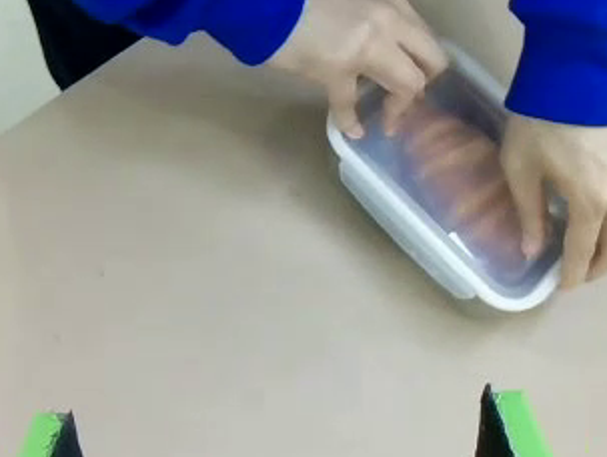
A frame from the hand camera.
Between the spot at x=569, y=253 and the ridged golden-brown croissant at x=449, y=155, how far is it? About 0.110m apart.
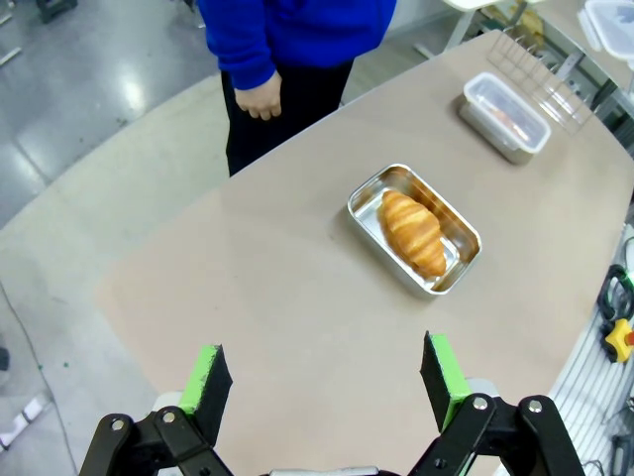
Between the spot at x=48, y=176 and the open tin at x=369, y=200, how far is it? About 1.746m apart.
